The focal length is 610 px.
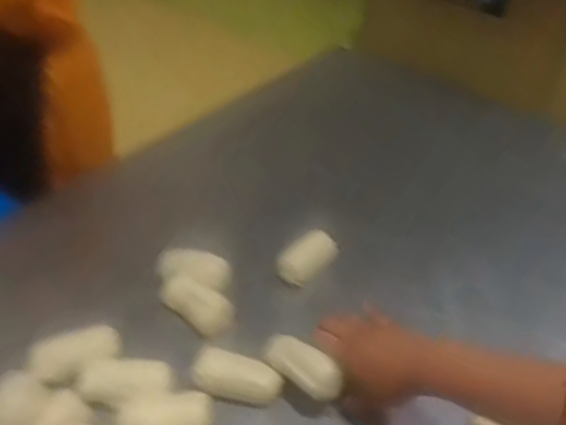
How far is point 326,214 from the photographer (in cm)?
101.7

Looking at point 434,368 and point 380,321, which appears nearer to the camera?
point 434,368

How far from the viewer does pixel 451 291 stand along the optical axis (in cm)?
70.9

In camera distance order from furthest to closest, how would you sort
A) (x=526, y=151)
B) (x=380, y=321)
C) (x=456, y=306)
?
(x=526, y=151), (x=456, y=306), (x=380, y=321)

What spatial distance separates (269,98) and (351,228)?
260 mm

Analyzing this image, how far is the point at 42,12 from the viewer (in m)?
1.122

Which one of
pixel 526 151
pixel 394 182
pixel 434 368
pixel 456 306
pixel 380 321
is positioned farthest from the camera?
pixel 394 182

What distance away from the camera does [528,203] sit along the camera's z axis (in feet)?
2.801

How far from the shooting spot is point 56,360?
0.609 meters

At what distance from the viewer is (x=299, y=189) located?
103.6 centimetres

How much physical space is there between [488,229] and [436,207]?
86mm

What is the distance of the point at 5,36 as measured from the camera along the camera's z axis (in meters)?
1.095

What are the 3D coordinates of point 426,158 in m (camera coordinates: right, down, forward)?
(0.213, -0.080, 0.902)

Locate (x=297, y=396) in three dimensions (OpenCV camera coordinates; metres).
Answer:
(0.015, 0.185, 0.617)

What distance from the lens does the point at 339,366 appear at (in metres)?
0.572

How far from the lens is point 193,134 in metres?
1.114

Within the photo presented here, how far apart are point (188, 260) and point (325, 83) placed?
1.363ft

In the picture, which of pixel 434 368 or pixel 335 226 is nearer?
pixel 434 368

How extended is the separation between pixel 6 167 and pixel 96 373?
0.720 m

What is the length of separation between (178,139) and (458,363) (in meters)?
0.758

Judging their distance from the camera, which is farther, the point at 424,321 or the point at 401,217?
the point at 401,217

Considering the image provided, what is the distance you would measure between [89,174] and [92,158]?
0.031 m

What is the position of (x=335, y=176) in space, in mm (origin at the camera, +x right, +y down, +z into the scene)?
(86, -60, 1001)
